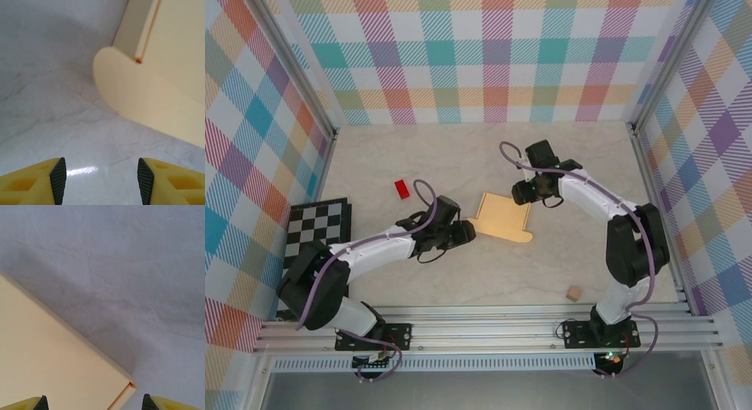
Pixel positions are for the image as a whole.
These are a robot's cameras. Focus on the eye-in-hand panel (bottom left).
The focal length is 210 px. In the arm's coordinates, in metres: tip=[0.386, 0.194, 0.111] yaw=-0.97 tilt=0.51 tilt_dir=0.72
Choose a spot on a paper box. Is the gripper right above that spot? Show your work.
Paper box: pixel (20, 360)
Spot straight below the gripper: (99, 381)
Error right in the image ≈ -0.060 m
Error up in the image ≈ 0.015 m
Image right, in the arm's axes = (cos(yaw), sin(yaw)) = (cos(-0.97), sin(-0.97)) = (0.565, -0.825)
Image up, in the arm's axes = (-sin(yaw), cos(yaw)) = (0.825, 0.565)
Move = error right · image right + error up · image up = -0.060 · (0.565, -0.825) + 0.015 · (0.825, 0.565) = (-0.022, 0.058) m
Target = tip + move = (0.386, 0.194) + (-0.022, 0.058) = (0.364, 0.252) m
Distance to move = √((-0.022)² + 0.058²) = 0.062 m
Lined up (within 0.02 m)? 0.062 ≥ 0.02, so no
